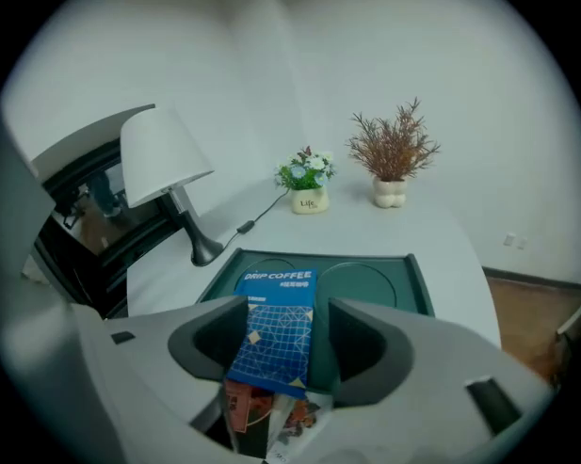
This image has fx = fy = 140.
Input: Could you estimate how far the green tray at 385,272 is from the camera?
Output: 13.5 cm.
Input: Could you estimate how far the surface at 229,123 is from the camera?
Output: 67.1 cm.
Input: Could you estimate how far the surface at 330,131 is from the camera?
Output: 80.0 cm.
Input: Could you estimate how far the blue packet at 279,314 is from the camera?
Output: 11.7 cm.
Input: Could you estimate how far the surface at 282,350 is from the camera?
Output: 9.1 cm.
